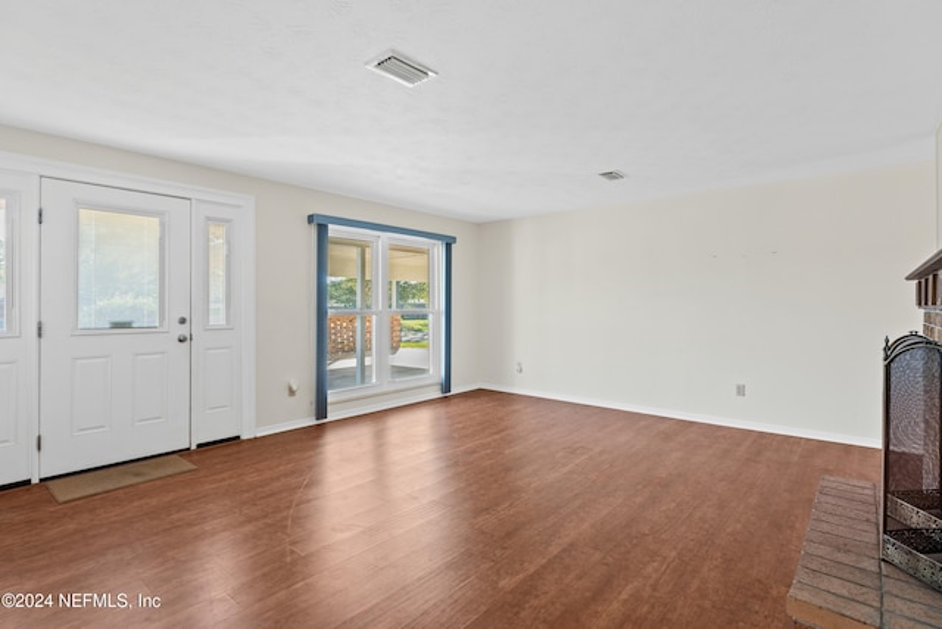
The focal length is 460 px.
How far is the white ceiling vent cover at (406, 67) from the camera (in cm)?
235.5
